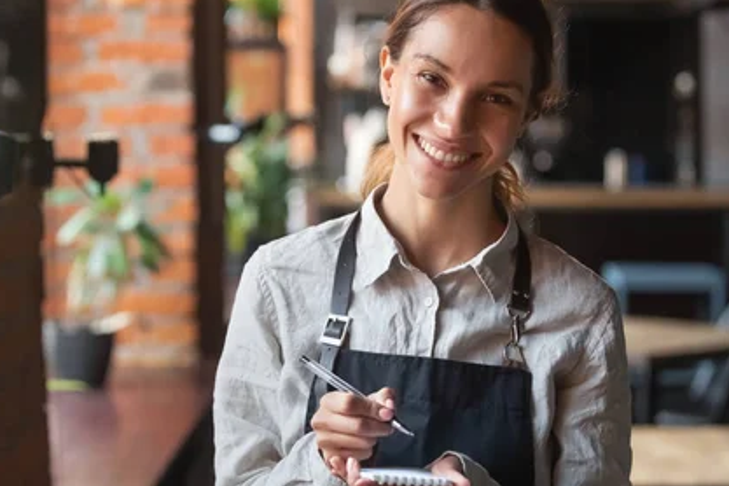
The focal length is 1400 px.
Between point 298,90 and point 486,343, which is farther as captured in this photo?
point 298,90

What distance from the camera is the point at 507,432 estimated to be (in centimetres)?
143

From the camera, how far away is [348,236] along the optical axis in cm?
151

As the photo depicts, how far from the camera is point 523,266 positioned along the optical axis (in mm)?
1486

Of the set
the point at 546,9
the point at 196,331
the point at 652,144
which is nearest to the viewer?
the point at 546,9

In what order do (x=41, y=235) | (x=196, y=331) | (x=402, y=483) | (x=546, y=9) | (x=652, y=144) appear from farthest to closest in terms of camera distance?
(x=652, y=144)
(x=196, y=331)
(x=41, y=235)
(x=546, y=9)
(x=402, y=483)

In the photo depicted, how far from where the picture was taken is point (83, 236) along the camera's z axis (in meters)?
3.89

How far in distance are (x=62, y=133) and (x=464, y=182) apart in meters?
2.72

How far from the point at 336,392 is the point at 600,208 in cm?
588

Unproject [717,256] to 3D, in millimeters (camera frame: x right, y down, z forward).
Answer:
(1848, 69, 7355)

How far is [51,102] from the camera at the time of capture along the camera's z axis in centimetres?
391

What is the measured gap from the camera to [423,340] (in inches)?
57.0

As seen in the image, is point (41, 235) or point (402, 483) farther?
point (41, 235)

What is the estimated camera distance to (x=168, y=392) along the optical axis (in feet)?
11.8

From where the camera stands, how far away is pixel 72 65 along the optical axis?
3.90m

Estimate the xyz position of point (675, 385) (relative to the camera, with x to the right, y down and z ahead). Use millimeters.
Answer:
(1346, 617, 6076)

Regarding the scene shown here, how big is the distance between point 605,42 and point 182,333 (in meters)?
5.20

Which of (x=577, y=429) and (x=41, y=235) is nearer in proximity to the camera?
(x=577, y=429)

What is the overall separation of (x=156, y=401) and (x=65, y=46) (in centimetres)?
109

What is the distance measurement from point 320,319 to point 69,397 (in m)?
2.13

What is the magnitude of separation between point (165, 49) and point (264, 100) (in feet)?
13.6

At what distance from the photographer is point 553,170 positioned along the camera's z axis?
8.29m

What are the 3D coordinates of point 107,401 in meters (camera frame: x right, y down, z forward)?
(-0.63, 0.39, 3.43)
